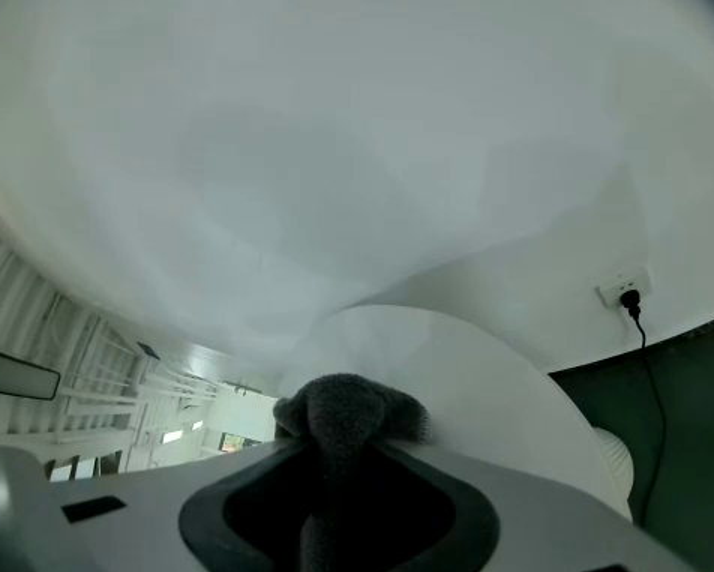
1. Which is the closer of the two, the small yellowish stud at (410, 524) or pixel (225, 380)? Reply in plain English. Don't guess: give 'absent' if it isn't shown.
absent
2. At which pixel can you see the dark grey cloth, and how far away, in millimeters? Don't guess: give 'absent' if it isn't shown.
(347, 409), 89 mm
